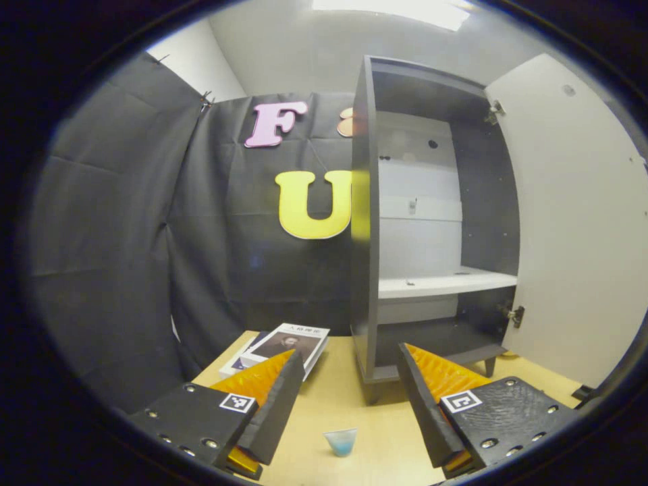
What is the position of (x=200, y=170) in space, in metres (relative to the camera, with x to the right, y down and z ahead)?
(-0.610, -0.397, 0.874)

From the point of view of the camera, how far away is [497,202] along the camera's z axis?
1.437ft

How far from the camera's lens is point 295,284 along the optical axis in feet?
2.730

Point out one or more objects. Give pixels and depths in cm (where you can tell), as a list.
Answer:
- dark cabinet (364, 223)
- wooden table (337, 405): 38.0 cm

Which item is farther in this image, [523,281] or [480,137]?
[480,137]

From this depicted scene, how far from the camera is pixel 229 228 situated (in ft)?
2.779

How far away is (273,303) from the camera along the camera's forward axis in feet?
2.713

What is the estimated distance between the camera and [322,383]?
47.7 cm

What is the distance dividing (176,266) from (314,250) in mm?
642

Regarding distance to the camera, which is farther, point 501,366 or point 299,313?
point 299,313

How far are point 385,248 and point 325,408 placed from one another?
0.545 metres

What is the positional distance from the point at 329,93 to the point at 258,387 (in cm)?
140.0

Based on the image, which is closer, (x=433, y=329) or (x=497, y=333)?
(x=497, y=333)

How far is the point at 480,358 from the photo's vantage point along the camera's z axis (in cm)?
32.3

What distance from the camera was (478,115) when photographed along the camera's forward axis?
432 mm

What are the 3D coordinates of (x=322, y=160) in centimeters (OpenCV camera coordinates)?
(-1.5, -42.0, 90.4)

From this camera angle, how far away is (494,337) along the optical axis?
386 mm

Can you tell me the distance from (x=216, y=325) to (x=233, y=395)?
2.971ft
